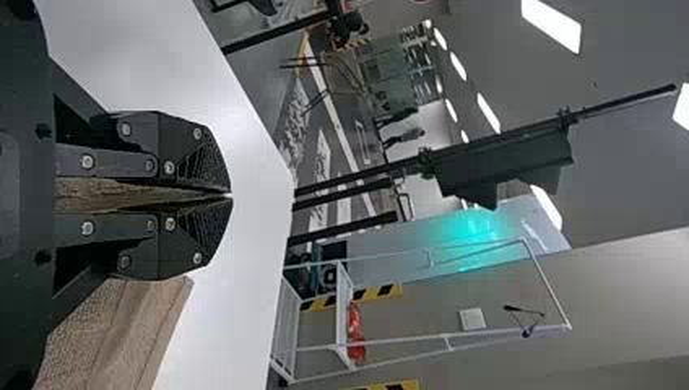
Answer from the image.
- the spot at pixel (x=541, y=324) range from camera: 1.9 m
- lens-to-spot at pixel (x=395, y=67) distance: 5.7 m
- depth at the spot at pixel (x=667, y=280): 1.8 m
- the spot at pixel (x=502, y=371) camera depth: 1.8 m
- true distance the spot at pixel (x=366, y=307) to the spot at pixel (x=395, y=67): 4.5 m
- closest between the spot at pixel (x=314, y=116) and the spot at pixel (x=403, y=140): the spot at pixel (x=314, y=116)
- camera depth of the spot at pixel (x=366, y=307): 2.3 m
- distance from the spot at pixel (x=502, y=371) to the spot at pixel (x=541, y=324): 0.3 m
